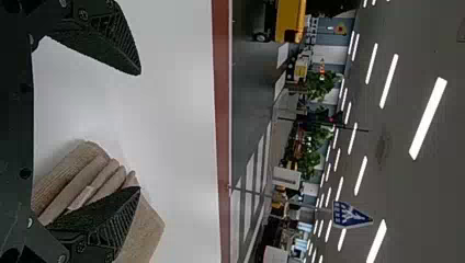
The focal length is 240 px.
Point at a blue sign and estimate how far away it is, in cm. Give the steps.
Pixel: (349, 217)
Opposite edges: (333, 214), (372, 218)
Apparent size = √((372 − 333)² + (218 − 214)²) = 39 px
Real size ≈ 52.0 cm
Distance from the camera = focal length × real size / apparent size = 240 × 52.0 / 39 = 320.0 cm
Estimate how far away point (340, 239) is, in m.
6.804
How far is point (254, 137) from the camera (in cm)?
508.5
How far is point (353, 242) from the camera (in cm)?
595.6
